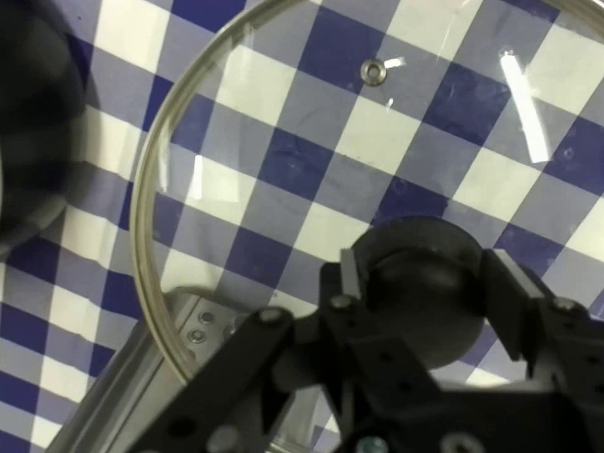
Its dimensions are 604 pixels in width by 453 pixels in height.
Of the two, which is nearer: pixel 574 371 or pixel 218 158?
pixel 574 371

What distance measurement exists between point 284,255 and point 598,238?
8.87 inches

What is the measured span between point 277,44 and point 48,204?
18.1 cm

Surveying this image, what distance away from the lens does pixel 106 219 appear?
1.211 ft

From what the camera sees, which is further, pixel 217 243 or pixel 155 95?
pixel 217 243

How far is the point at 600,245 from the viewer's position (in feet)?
1.016

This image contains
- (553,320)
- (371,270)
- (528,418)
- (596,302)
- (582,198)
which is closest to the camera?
(528,418)

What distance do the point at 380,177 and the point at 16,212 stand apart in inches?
8.84

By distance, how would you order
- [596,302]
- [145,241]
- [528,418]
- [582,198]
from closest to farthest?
1. [528,418]
2. [145,241]
3. [582,198]
4. [596,302]

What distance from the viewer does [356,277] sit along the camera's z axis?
5.60 inches

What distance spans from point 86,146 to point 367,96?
0.203 metres

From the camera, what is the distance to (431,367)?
0.164 metres

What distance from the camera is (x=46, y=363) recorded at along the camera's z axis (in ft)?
1.447

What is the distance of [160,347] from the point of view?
234mm

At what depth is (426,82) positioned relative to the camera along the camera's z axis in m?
0.288

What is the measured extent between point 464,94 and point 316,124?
0.321 ft

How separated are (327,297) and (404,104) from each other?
0.198 m

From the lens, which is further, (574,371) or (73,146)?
(73,146)

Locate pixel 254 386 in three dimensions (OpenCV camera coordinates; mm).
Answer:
(-10, 34, 99)

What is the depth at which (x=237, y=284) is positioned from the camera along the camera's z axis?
371 mm

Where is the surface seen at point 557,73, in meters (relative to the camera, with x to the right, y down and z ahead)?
(0.157, -0.094, 0.273)

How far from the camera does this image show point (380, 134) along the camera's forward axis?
1.005 ft

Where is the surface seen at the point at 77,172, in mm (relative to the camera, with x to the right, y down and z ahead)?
(-158, -39, 339)
